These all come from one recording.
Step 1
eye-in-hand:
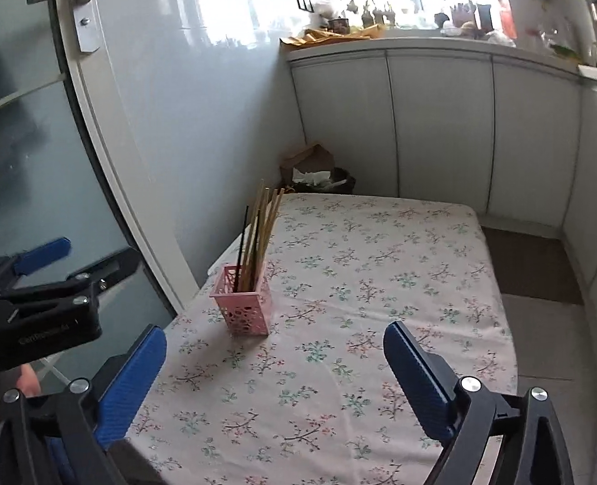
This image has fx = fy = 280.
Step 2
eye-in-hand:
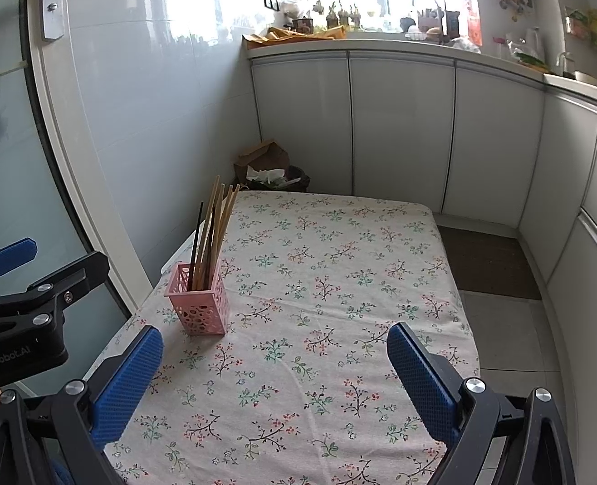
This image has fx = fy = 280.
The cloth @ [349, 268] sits 21.0 inches from the camera.
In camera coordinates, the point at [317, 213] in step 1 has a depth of 28.7 inches.
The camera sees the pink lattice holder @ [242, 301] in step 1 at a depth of 15.6 inches.
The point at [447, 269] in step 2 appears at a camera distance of 20.0 inches.
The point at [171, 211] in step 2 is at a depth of 28.1 inches.
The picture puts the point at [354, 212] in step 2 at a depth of 27.1 inches.
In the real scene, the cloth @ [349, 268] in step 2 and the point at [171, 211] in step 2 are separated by 19.8 inches, point to point.
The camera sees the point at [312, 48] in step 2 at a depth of 33.5 inches.
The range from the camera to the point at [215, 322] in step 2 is 15.9 inches.
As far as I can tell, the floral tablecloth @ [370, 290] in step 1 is 19.1 inches from the camera.
